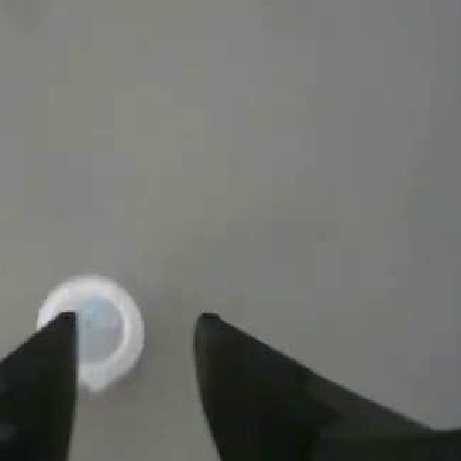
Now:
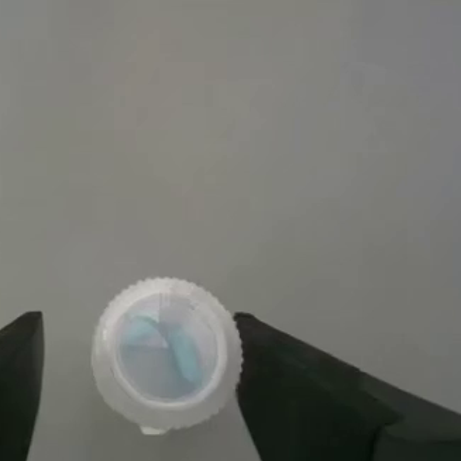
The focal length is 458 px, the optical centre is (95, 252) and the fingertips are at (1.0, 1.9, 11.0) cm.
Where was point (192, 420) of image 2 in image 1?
[117, 373]
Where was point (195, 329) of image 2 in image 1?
[105, 306]
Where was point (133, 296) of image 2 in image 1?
[63, 291]
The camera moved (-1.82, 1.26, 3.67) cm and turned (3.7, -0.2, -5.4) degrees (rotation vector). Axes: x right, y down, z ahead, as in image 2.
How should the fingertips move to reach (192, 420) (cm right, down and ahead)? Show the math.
Same point in image 1: (117, 373)
Lens distortion: small
Without the rotation = (117, 373) rotated by (-3.7, 0.2, 5.4) degrees = (106, 407)
Disparity in x = 106 - 192 = -86 px
Pixels from centre = 106 - 95 = 11 px
Depth = (focal length * move right - pixels from centre * move ahead) / disparity = (458 * (-1.82) - 11 * 3.67) / (-86) = (-833.56 - 40.37) / (-86) = -873.93 / (-86) = 10.2 cm
Right of the camera = (x - centre x) * depth / focal length = (192 - 95) * 10.2 / 458 = 2.2 cm
Down from the camera = (y - centre y) * depth / focal length = (420 - 252) * 10.2 / 458 = 3.7 cm
From the fingertips = (right, down, depth) - fingertips = (2.2, 3.7, 10.2) - (1.0, 1.9, 11.0) = (1.2, 1.8, -0.8) cm
Between the fingers? maybe
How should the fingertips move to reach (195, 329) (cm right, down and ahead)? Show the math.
Same point in image 1: (105, 306)
Lens distortion: small
Without the rotation = (105, 306) rotated by (-3.7, 0.2, 5.4) degrees = (100, 337)
Disparity in x = 100 - 195 = -95 px
Pixels from centre = 100 - 95 = 5 px
Depth = (focal length * move right - pixels from centre * move ahead) / disparity = (458 * (-1.82) - 5 * 3.67) / (-95) = (-833.56 - 18.35) / (-95) = -851.91 / (-95) = 9.0 cm
Right of the camera = (x - centre x) * depth / focal length = (195 - 95) * 9.0 / 458 = 2.0 cm
Down from the camera = (y - centre y) * depth / focal length = (329 - 252) * 9.0 / 458 = 1.5 cm
From the fingertips = (right, down, depth) - fingertips = (2.0, 1.5, 9.0) - (1.0, 1.9, 11.0) = (1.0, -0.4, -2.0) cm
Between the fingers? maybe
